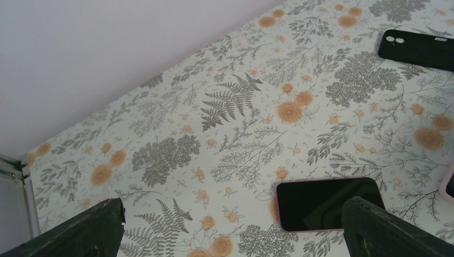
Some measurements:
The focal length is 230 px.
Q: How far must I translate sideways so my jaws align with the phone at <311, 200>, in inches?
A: Right: 4.6 in
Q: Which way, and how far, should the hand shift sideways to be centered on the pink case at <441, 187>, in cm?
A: Right: 29.9 cm
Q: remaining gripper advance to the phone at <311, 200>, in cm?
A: 19.2 cm
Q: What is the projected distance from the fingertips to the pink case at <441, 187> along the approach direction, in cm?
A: 19.2 cm
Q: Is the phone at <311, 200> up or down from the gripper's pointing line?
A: Down
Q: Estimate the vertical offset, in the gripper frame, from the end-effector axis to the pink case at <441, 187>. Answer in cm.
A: Down: 14.3 cm
